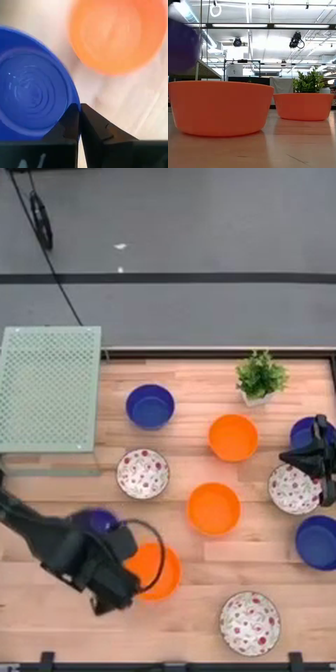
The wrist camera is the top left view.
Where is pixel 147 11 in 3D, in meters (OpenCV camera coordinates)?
(0.086, -0.099, 0.216)

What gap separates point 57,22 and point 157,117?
9.05 inches

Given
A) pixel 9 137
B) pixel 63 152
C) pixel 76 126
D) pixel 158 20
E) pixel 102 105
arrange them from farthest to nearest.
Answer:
pixel 102 105
pixel 158 20
pixel 9 137
pixel 76 126
pixel 63 152

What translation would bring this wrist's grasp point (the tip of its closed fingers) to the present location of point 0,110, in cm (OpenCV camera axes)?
(-8.3, 0.8, 3.7)

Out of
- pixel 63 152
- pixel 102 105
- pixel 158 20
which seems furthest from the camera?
pixel 102 105

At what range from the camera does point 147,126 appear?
0.276 metres

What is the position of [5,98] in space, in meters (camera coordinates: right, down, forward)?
(-0.080, 0.014, 0.144)

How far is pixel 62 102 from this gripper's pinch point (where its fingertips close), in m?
0.037

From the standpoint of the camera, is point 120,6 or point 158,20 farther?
point 120,6

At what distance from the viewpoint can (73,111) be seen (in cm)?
8.9

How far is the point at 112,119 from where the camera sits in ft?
0.885

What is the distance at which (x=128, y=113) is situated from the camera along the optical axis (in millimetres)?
269

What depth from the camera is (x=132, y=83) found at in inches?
10.22

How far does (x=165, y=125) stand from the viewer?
27.7 centimetres

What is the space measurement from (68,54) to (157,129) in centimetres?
20.1

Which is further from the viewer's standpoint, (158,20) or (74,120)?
(158,20)

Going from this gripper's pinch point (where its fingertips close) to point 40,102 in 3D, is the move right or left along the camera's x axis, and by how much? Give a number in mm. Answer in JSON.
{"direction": "left", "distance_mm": 39}

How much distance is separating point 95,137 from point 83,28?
19.1cm

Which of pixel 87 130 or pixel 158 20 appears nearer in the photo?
pixel 87 130

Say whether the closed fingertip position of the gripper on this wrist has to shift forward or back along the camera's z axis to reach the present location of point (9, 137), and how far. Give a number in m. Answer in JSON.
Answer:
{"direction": "forward", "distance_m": 0.031}

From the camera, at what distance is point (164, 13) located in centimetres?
19.9

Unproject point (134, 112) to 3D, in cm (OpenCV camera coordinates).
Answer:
(8.5, 4.8, 26.9)

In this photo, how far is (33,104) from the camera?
0.145m

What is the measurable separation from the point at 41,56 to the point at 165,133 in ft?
0.842

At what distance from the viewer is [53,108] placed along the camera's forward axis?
0.473 feet

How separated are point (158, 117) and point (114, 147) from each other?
0.836 ft

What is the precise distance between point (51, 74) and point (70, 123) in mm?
74
